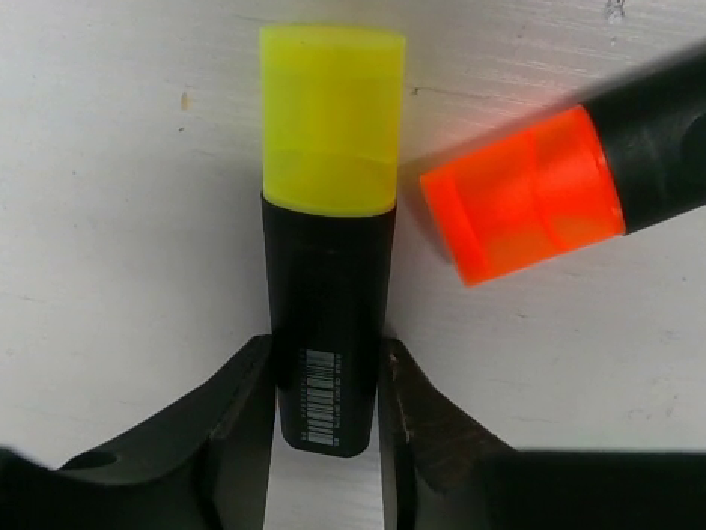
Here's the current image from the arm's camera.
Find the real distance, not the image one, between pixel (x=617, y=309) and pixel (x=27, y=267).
14.7 cm
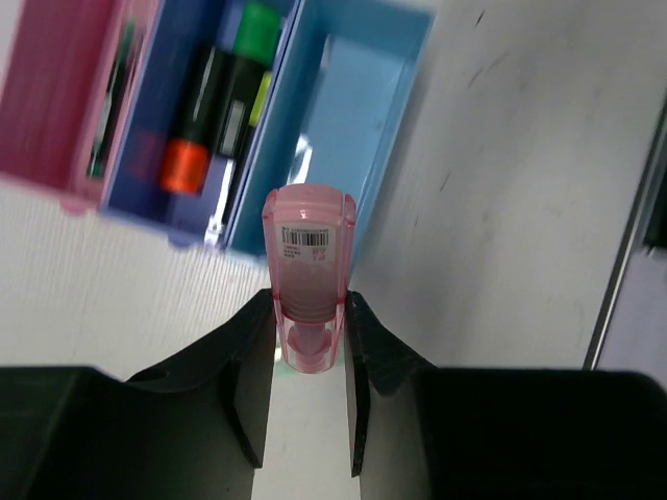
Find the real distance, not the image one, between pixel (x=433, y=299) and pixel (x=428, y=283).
1.2 cm
